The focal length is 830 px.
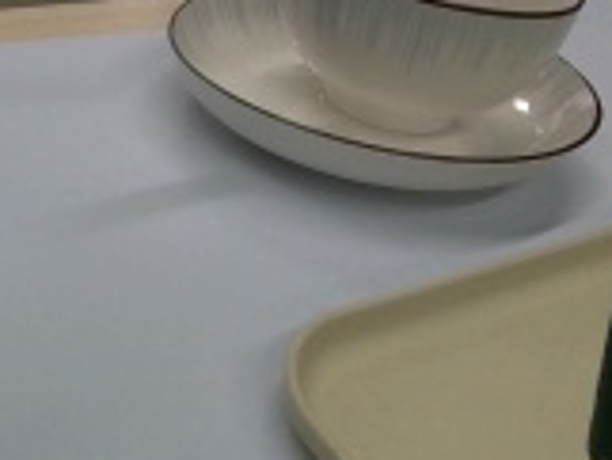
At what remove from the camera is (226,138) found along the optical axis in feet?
1.131

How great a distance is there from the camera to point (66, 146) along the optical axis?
312 millimetres

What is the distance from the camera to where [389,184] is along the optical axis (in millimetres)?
312

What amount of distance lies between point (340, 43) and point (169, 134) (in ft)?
0.249

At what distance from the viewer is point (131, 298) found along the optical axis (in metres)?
0.248

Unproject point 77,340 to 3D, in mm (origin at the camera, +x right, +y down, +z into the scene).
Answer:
(-65, 31, 227)

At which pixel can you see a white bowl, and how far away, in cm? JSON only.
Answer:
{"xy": [427, 17], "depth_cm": 30.4}

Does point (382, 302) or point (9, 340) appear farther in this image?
point (382, 302)

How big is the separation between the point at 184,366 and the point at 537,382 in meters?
0.102

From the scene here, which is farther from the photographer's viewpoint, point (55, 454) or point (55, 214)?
point (55, 214)

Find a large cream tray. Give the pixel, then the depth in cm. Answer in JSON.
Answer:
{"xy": [503, 431], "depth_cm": 23.3}

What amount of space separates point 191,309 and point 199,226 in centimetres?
4.6

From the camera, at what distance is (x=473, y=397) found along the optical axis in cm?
24.1

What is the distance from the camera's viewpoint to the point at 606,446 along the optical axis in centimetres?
9.8

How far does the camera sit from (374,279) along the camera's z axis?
0.287 metres

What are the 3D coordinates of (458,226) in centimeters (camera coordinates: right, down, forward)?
(5.4, -0.1, 32.7)

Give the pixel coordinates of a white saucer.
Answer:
(241, 74)

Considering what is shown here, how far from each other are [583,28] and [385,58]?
0.954 feet

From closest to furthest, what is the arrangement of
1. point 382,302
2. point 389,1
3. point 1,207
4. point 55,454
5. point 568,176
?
point 55,454 → point 382,302 → point 1,207 → point 389,1 → point 568,176

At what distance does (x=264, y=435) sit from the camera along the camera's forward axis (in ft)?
0.707
